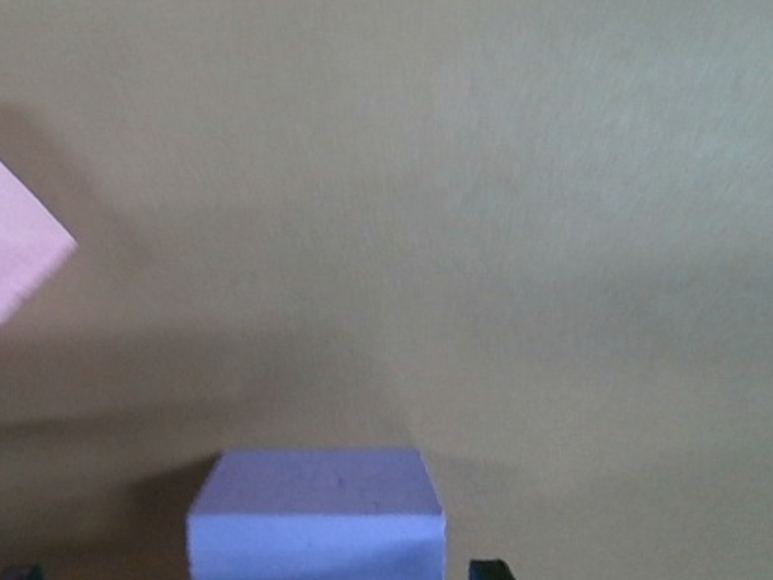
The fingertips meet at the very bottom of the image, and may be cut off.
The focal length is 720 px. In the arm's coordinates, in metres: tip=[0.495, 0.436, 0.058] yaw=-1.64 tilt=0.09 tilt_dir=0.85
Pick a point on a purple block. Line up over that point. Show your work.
Purple block: at (314, 543)
Where the gripper would land: (258, 575)
Error right in the image ≈ 0.013 m
Error up in the image ≈ 0.008 m
Image right, in the arm's axes = (cos(yaw), sin(yaw)) = (cos(-1.64), sin(-1.64)) = (-0.069, -0.998)
Image up, in the arm's axes = (-sin(yaw), cos(yaw)) = (0.998, -0.069)
Move = error right × image right + error up × image up = 0.013 × (-0.069, -0.998) + 0.008 × (0.998, -0.069) = (0.007, -0.014) m
Goal = tip + move = (0.495, 0.436) + (0.007, -0.014) = (0.502, 0.422) m
Distance to move = √(0.007² + (-0.014)²) = 0.016 m
Lined up already (within 0.02 m)? 0.016 < 0.02, so yes
